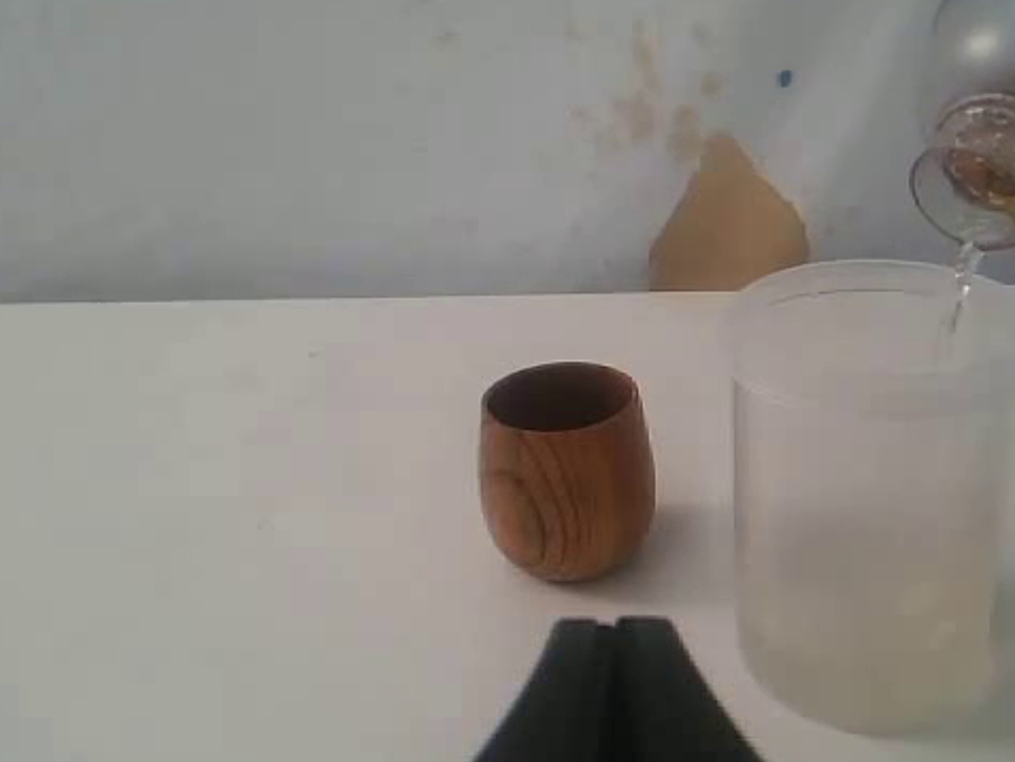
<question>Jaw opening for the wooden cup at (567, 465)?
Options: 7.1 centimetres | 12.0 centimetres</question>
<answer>7.1 centimetres</answer>
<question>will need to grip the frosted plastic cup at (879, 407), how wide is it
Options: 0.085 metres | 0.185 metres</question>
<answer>0.085 metres</answer>
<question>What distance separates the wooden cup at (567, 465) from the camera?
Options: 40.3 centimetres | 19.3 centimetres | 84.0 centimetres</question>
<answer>40.3 centimetres</answer>
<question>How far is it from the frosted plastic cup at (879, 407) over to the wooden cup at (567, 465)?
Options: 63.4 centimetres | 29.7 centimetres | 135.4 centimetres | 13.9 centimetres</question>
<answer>13.9 centimetres</answer>
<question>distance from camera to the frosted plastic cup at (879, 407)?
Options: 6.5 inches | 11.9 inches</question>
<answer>11.9 inches</answer>
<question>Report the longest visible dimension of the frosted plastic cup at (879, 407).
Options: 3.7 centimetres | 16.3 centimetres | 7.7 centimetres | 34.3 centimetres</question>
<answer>16.3 centimetres</answer>
